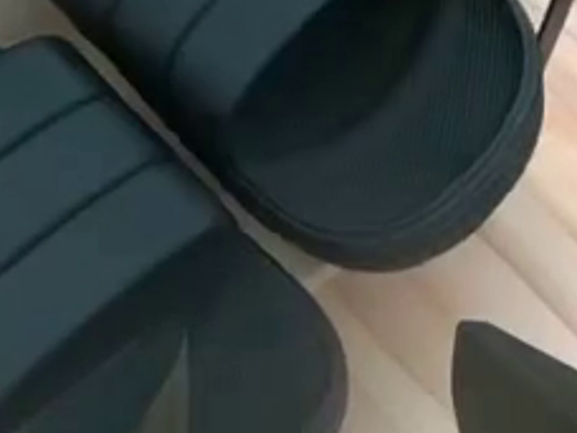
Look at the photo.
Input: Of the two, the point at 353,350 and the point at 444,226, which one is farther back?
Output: The point at 353,350.
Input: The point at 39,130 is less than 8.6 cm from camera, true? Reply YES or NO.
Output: NO.
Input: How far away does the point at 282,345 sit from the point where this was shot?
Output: About 21.4 cm.
